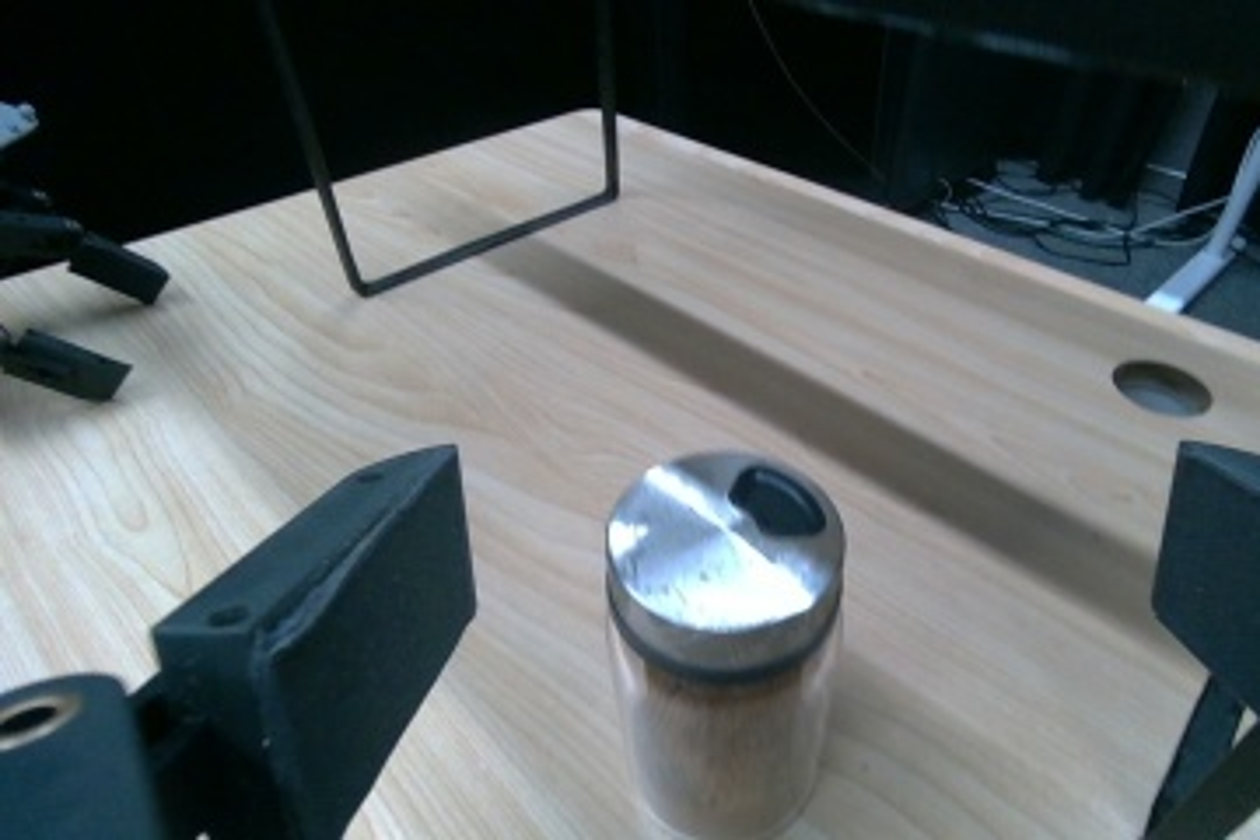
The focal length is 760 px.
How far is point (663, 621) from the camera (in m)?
0.149
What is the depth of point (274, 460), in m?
0.326
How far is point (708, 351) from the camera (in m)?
0.398
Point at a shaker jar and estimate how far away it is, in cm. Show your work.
Pixel: (722, 526)
Opposite edges: (610, 644), (834, 644)
Span in the image = 834 − 610 = 224 px
Real span ≈ 4.9 cm
Depth = focal length × real span / span in the image = 760 × 4.9 / 224 = 16.6 cm
